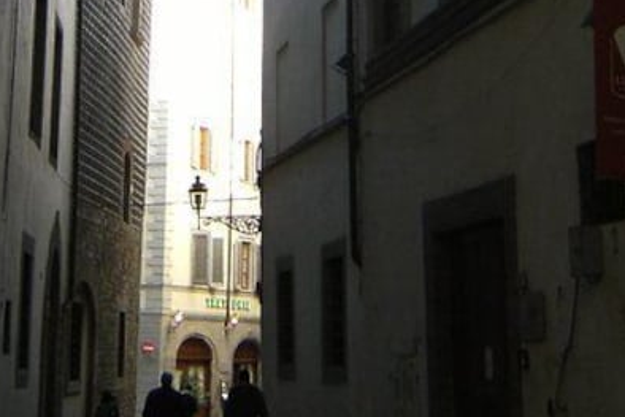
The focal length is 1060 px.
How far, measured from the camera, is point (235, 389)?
13.7 m

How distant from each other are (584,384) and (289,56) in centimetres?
1012

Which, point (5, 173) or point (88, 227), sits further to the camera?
point (88, 227)

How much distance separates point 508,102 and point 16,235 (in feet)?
23.2

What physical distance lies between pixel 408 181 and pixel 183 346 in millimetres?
28256

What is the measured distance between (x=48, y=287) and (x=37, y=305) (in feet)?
4.39

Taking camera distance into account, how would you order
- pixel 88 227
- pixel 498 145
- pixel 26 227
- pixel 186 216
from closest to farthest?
pixel 498 145, pixel 26 227, pixel 88 227, pixel 186 216

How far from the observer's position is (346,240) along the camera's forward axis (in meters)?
14.3

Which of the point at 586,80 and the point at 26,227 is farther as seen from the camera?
the point at 26,227

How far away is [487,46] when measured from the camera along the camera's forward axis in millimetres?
10382

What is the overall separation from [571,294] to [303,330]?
7581 millimetres

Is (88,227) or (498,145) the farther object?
(88,227)

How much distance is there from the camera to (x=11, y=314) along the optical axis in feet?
44.4

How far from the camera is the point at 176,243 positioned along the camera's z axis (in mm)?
38728

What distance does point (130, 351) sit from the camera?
2347 centimetres

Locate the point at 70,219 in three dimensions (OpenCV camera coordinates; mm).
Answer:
(-4288, 197, 18681)

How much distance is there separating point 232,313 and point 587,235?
33.2 meters

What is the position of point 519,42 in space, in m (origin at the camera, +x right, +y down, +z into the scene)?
(1.86, -1.50, 9.76)

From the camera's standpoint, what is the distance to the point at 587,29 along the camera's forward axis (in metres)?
8.55

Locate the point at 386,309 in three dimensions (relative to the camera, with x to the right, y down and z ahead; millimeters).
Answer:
(867, 1201, 12598)

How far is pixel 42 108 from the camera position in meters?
15.9

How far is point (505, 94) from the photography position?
998 cm

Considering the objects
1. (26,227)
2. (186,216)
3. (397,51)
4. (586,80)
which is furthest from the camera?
(186,216)
